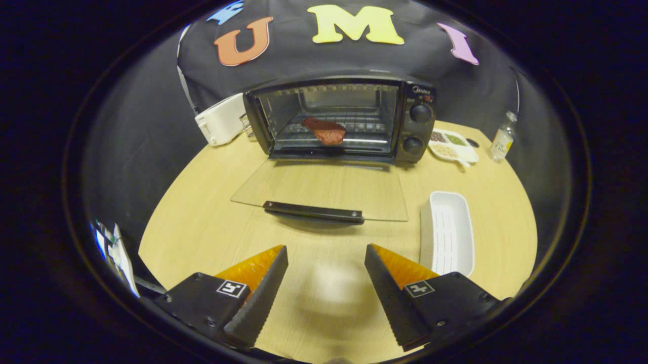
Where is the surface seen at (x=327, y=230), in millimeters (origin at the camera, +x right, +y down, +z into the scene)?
(-1, 82, 243)

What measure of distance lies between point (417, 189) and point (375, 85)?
0.228m

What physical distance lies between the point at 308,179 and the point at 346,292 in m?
0.249

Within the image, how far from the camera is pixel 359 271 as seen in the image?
0.185m

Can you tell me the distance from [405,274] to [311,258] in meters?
0.154

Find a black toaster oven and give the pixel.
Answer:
(340,119)

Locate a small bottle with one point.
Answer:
(503, 138)

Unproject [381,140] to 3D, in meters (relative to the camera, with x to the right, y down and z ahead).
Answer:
(0.115, -0.108, 0.329)

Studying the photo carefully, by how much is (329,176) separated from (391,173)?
13.0cm

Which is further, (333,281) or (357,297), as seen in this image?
(333,281)

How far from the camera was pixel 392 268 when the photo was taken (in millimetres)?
96

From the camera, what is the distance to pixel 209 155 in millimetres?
484

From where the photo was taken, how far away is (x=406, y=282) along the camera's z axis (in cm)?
7.5

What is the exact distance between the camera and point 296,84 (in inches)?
8.91

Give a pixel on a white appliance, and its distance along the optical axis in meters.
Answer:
(221,119), 0.424 meters

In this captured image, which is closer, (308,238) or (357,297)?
(357,297)

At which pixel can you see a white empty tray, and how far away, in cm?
[447,233], 19.4 cm

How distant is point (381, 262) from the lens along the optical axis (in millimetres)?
107

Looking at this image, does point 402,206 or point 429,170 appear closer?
point 402,206

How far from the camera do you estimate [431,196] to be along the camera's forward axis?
0.215 meters

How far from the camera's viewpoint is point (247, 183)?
346mm
